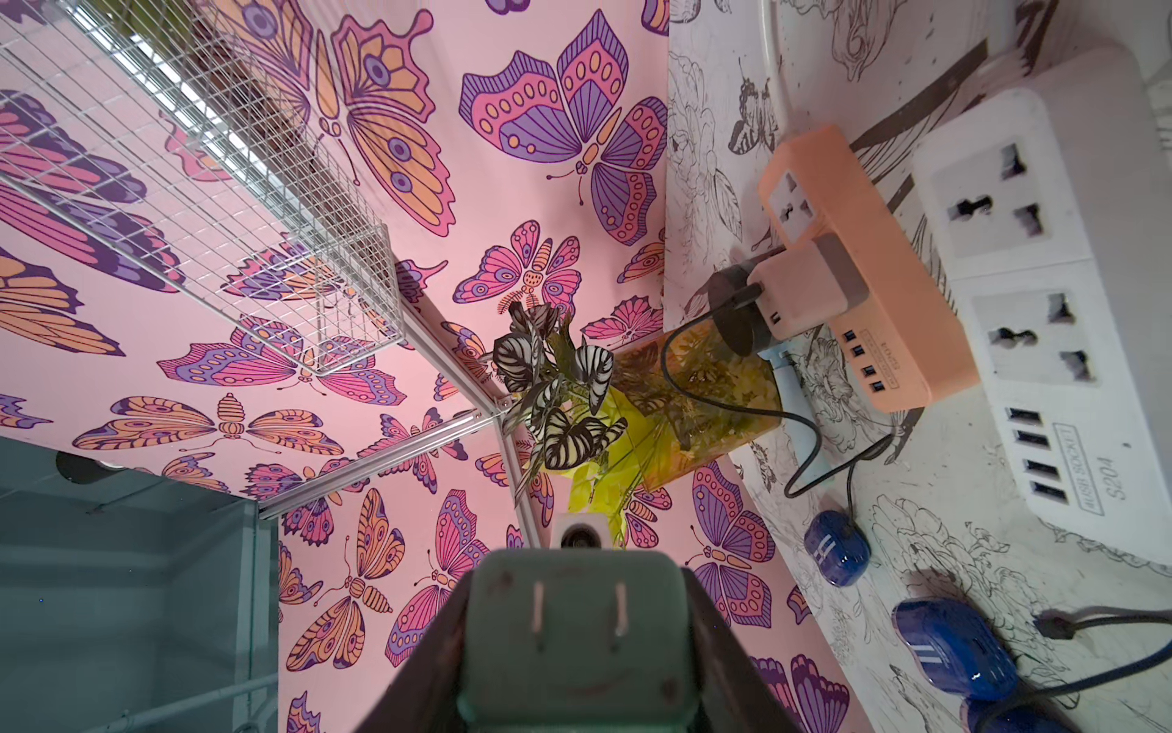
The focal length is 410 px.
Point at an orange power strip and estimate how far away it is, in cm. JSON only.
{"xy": [875, 286], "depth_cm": 21.7}
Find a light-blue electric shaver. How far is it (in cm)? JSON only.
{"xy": [790, 387], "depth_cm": 38.4}
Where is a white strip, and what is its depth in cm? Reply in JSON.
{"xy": [1047, 286], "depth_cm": 14.1}
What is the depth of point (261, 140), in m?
0.353
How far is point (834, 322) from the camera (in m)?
0.259
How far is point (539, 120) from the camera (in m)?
0.452
